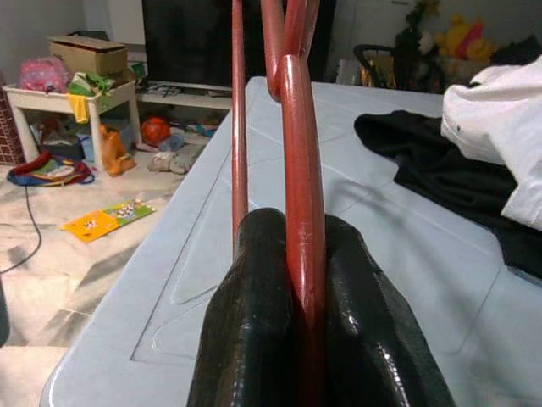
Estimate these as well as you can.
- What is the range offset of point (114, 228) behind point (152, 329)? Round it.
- That's about 125 centimeters.
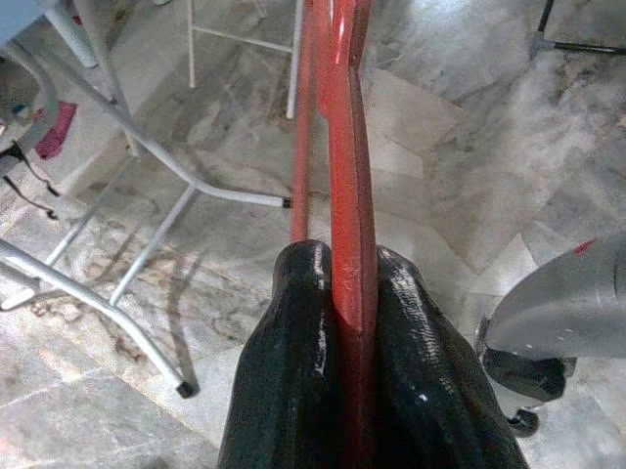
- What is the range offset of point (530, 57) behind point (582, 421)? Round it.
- That's about 44 centimeters.
